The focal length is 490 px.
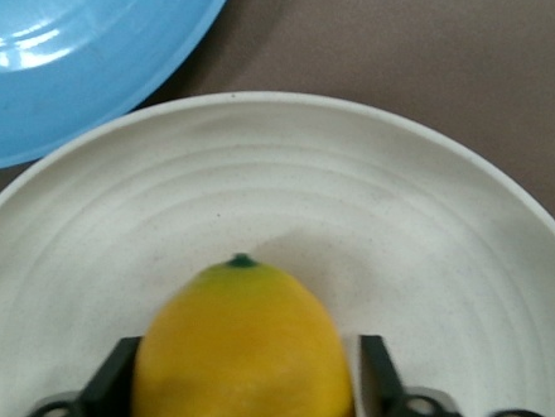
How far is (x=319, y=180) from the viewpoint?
15.6 centimetres

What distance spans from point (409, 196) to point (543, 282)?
1.84 inches

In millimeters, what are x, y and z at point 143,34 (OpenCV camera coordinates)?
(-43, -55, 152)

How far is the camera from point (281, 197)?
0.521 feet

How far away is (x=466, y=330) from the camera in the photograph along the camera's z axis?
16.3 centimetres

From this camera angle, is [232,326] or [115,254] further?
[115,254]

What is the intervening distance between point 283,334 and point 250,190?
0.052 metres

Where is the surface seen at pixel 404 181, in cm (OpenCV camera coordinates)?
(3.9, -0.8, 15.0)

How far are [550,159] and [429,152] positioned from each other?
52 millimetres

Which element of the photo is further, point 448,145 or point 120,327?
point 120,327

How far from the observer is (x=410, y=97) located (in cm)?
15.8

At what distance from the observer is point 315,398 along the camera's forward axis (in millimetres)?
119

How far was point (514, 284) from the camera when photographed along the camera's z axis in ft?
0.497

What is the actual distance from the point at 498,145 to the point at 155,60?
0.376 ft

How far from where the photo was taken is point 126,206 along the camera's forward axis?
0.518 feet

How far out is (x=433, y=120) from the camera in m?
0.159

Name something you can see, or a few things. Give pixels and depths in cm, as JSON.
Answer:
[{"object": "blue plate", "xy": [43, 10], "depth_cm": 16.0}, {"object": "lemon", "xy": [244, 370], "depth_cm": 11.6}]

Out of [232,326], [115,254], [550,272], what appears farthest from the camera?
[115,254]
